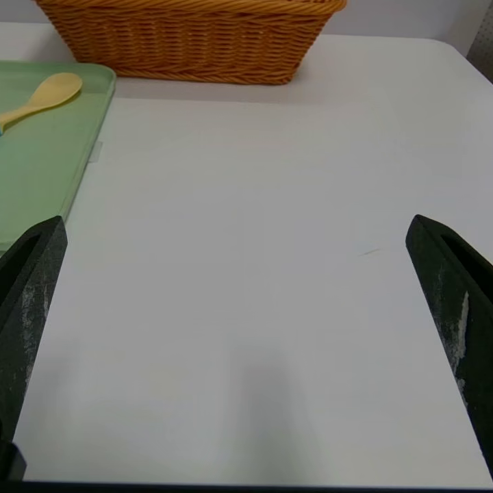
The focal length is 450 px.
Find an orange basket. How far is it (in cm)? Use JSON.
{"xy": [237, 42], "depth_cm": 41.5}
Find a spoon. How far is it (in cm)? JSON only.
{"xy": [57, 90], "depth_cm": 41.6}
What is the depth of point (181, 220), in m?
0.301
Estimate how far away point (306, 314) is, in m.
0.247
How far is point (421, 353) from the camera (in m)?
0.231
